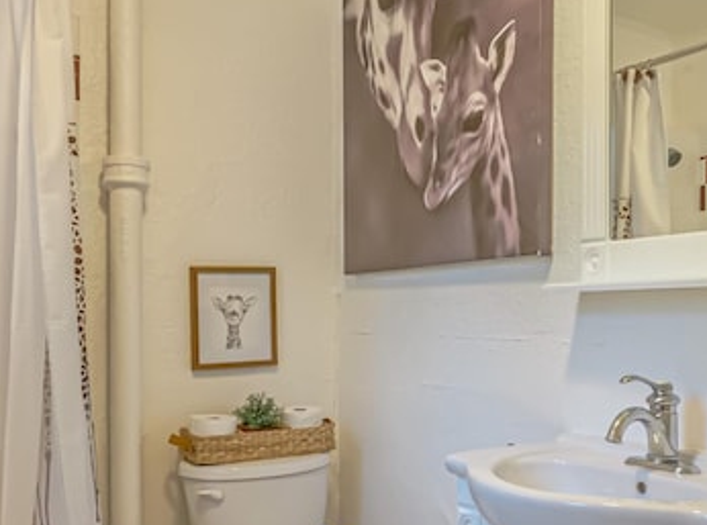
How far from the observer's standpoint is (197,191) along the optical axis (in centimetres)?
231

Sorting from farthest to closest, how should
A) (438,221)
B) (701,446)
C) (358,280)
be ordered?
(358,280) → (438,221) → (701,446)

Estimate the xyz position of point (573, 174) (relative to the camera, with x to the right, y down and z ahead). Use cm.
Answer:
(49, -19, 170)

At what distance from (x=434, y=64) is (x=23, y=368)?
130 centimetres

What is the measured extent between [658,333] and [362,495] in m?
1.18

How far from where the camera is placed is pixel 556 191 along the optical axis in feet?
5.70

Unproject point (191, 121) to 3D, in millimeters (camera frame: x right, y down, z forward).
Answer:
(-486, -414, 2317)

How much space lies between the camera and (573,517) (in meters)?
1.09

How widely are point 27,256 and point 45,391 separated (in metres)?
0.27

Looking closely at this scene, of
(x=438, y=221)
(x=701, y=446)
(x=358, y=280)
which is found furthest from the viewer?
(x=358, y=280)

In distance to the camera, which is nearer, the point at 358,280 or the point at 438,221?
the point at 438,221

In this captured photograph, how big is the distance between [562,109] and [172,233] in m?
1.16

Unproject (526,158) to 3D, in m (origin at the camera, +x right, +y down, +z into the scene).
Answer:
(0.40, -0.24, 1.78)

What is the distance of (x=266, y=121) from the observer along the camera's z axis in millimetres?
2451

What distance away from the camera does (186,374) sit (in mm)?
2240

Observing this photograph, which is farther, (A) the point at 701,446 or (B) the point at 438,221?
(B) the point at 438,221

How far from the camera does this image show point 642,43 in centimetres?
158

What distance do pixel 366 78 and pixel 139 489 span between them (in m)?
1.38

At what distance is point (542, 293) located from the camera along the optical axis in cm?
176

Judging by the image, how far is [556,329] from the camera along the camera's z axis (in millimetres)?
1712

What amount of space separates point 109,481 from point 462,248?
3.80 feet

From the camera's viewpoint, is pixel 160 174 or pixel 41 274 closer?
pixel 41 274

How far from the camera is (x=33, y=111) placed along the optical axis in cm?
152
